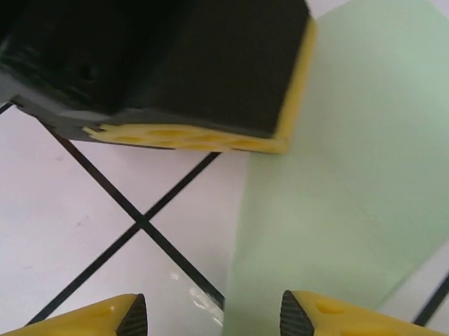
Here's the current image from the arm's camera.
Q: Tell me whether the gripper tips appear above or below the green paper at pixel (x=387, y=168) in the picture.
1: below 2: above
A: 1
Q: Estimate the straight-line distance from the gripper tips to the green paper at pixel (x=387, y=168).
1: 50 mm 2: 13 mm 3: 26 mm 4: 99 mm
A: 4
